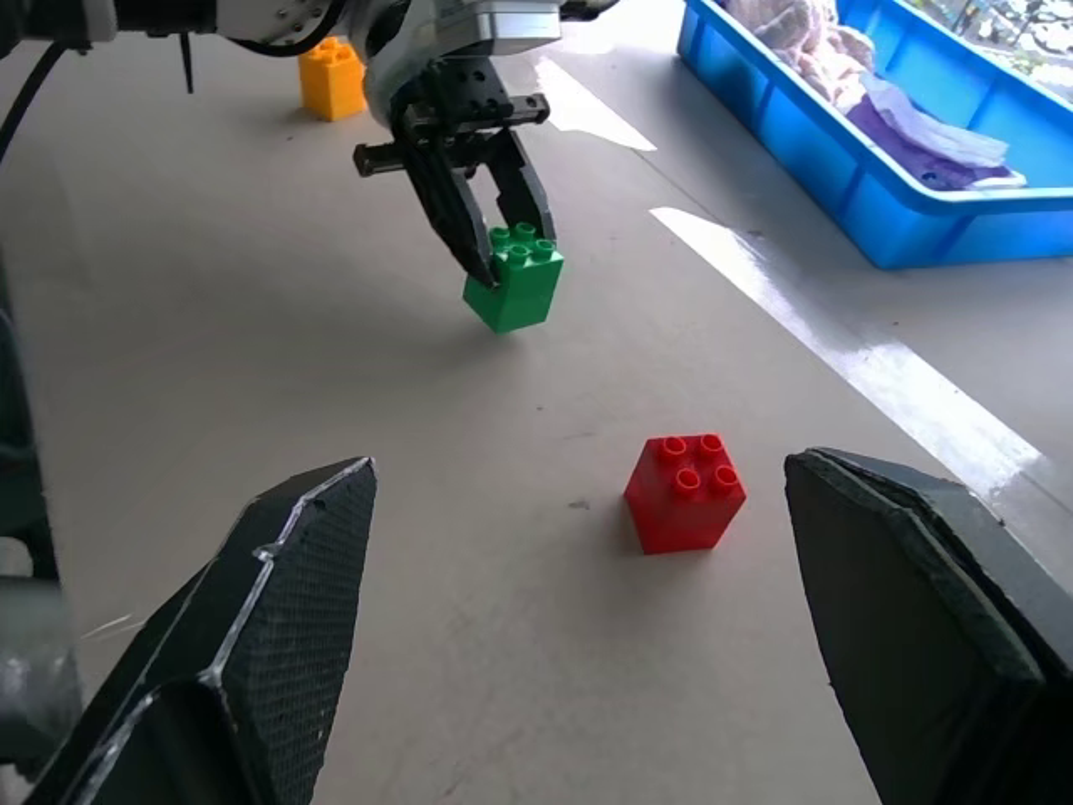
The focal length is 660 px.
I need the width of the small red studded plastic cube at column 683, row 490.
1.9 inches.

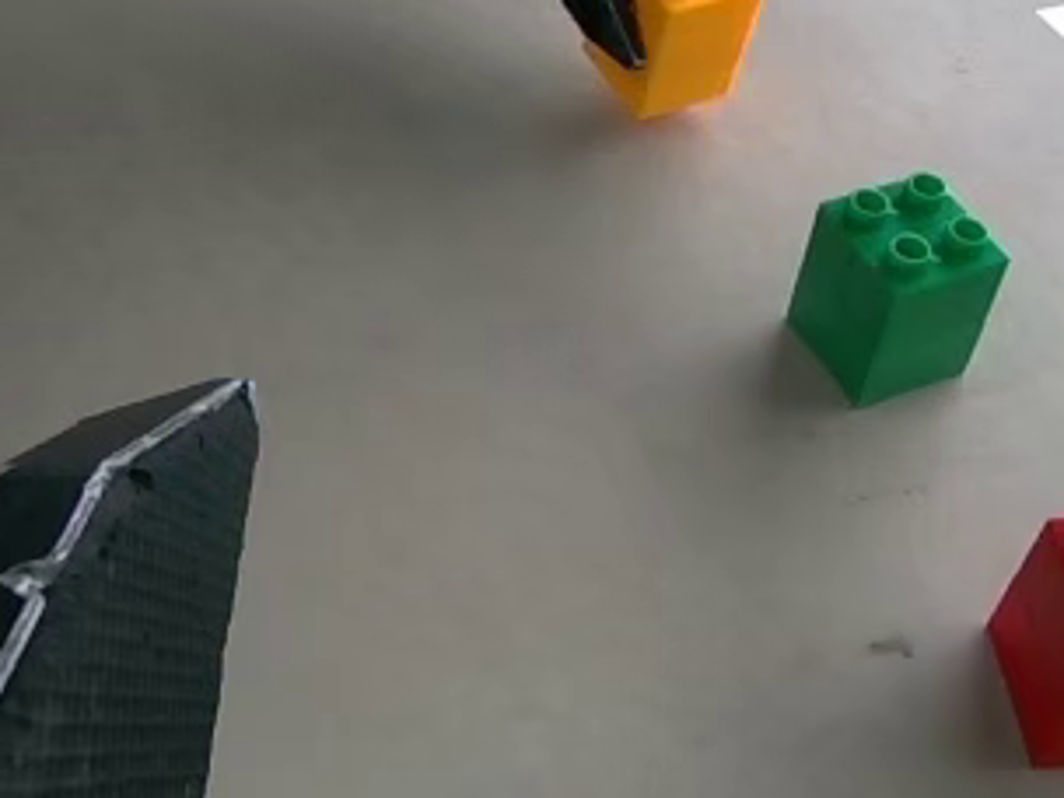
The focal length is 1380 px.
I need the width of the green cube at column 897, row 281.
1.8 inches.

